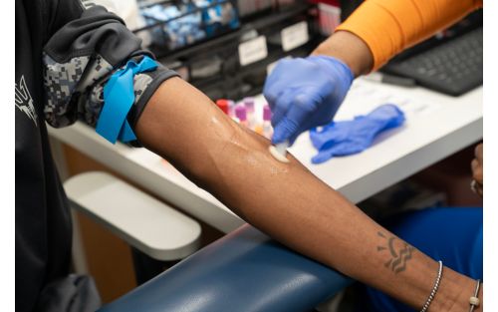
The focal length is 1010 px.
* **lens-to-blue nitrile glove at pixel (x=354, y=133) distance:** 1.6 metres.
